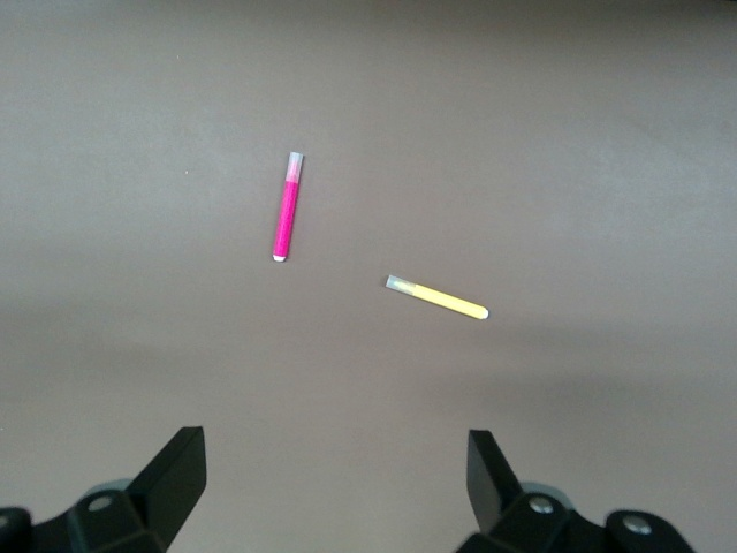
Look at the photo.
> Can you measure the yellow pen at column 438, row 298 to the magenta pen at column 286, row 207?
(1) 0.796 meters
(2) 0.418 meters
(3) 0.220 meters
(4) 1.516 meters
3
> Give the depth of the magenta pen at column 286, row 207 relative to the camera.
(1) 0.132 meters
(2) 0.547 meters
(3) 0.269 meters
2
> Estimate the distance that separates the point at column 577, row 65 and the point at column 332, row 381.
(1) 0.268 meters
(2) 0.145 meters
(3) 0.916 meters
(4) 0.495 meters
4
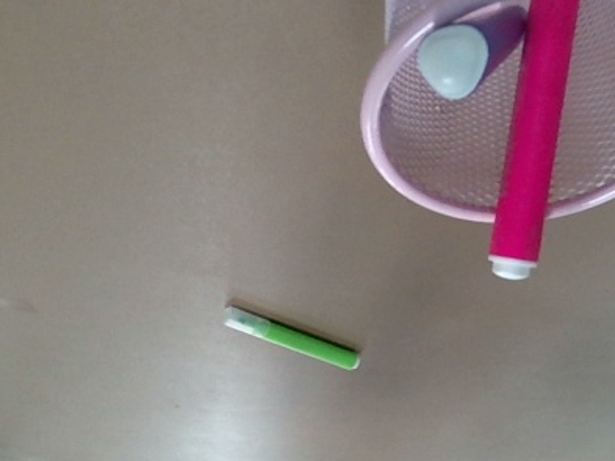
> Can you measure the magenta pen at column 532, row 122 to the point at column 82, row 285?
(1) 0.391 meters
(2) 0.267 meters
1
> Give the depth of the purple pen at column 474, row 50 relative to the camera.
(1) 0.090 meters
(2) 0.133 meters
2
> Estimate the distance that separates the point at column 229, row 130 and the purple pen at column 474, row 50.
(1) 0.194 meters
(2) 0.083 meters
(3) 0.127 meters
(4) 0.298 meters
1
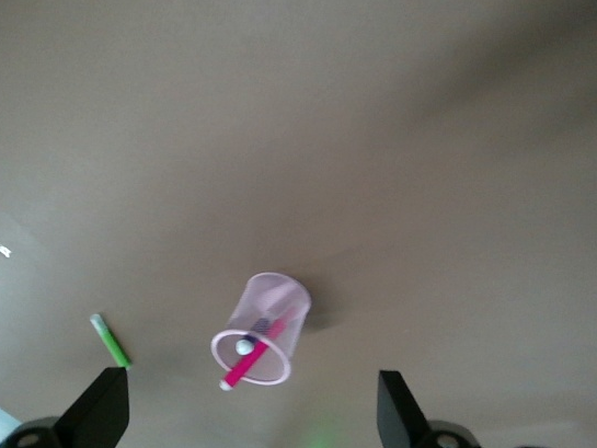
> Can you measure the point at column 284, row 101 to the holder at column 273, row 296?
(1) 0.134 meters
(2) 0.217 meters
2
> Give the depth of the point at column 81, row 53 relative to the camera.
(1) 0.400 meters
(2) 0.879 meters
1
> Estimate the distance that separates the point at column 368, row 60 and the point at column 81, row 53.
(1) 0.495 meters
(2) 0.275 meters
2
